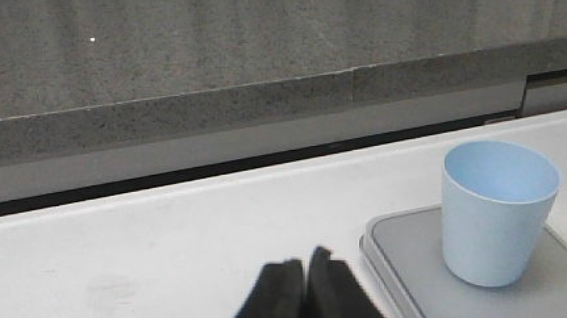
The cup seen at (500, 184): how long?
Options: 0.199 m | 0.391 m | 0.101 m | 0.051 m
0.101 m
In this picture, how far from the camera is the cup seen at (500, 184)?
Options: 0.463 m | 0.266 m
0.463 m
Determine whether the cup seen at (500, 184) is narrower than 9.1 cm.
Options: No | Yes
Yes
